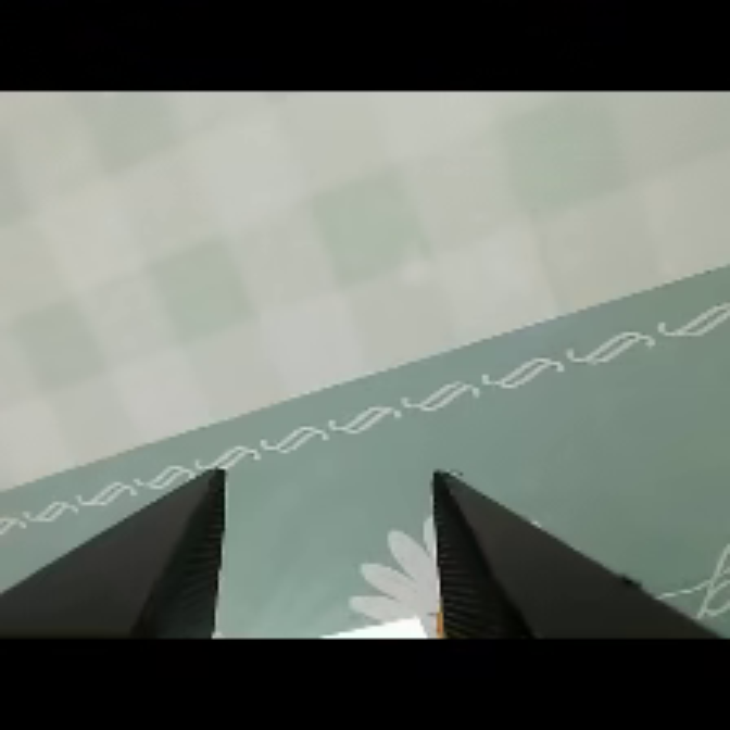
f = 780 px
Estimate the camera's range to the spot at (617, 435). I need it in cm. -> about 31.8 cm
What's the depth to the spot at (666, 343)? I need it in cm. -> about 30.2 cm
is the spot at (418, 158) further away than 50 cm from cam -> no
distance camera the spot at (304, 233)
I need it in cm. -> about 32.1 cm
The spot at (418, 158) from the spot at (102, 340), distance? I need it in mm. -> about 165 mm
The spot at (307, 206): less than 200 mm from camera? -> no
